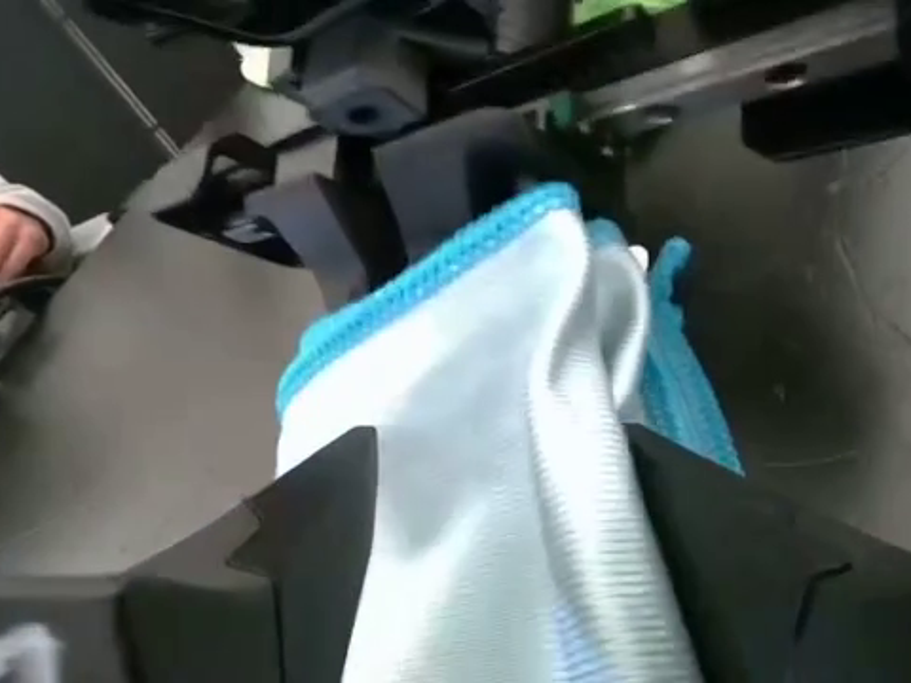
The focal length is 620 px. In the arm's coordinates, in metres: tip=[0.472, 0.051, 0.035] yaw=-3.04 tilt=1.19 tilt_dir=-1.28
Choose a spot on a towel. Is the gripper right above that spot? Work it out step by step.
Towel: pixel (486, 456)
Spot straight below the gripper: (560, 546)
Error right in the image ≈ 0.000 m
Error up in the image ≈ -0.006 m, after correcting for the viewing angle (in raw pixels, the point is above the landing spot)
Image right, in the arm's axes = (cos(yaw), sin(yaw)) = (cos(-3.04), sin(-3.04)) = (-0.995, -0.101)
Image up, in the arm's axes = (-sin(yaw), cos(yaw)) = (0.101, -0.995)
Move = error right × image right + error up × image up = 0.000 × (-0.995, -0.101) + (-0.006) × (0.101, -0.995) = (-0.001, 0.006) m
Goal = tip + move = (0.472, 0.051) + (-0.001, 0.006) = (0.471, 0.057) m
Length of the move = √((-0.001)² + 0.006²) = 0.006 m
Lined up (within 0.02 m)? 0.006 < 0.02, so yes
